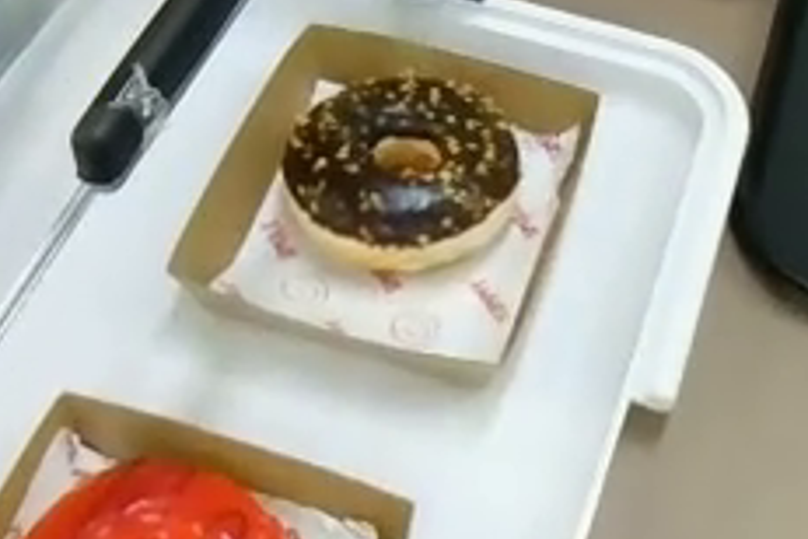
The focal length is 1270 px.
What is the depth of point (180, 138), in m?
0.537
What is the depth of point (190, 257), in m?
0.468
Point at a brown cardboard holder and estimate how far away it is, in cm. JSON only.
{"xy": [124, 432], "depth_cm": 42.3}
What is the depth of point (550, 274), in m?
0.492
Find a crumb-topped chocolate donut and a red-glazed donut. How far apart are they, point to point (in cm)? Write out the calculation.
Crumb-topped chocolate donut: at (404, 176), depth ~ 48.9 cm
Red-glazed donut: at (138, 519), depth ~ 38.7 cm
Difference across the image ~ 13.9 cm
Depth difference = 48.9 - 38.7 = 10.2 cm
Straight-line distance = sqrt(difference across the image**2 + depth difference**2) = sqrt(13.9**2 + 10.2**2) = 17.2 cm
